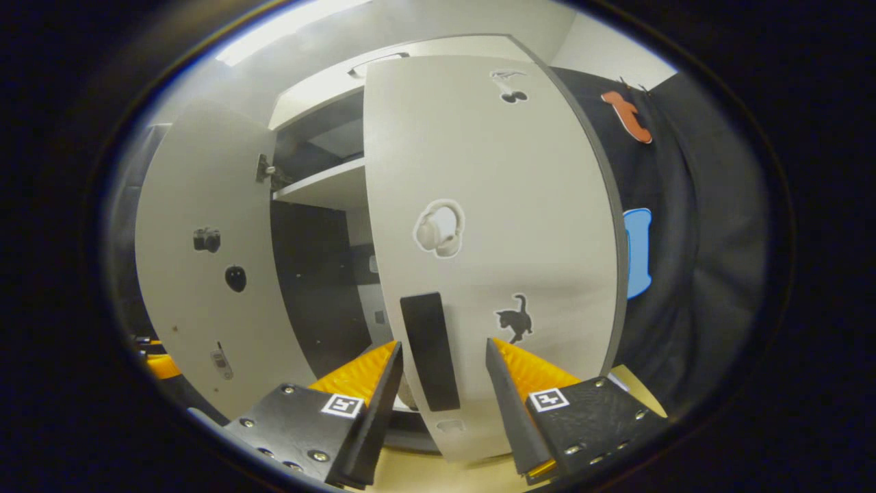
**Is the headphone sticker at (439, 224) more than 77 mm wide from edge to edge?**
no

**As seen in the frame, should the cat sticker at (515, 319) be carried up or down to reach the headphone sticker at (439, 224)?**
up

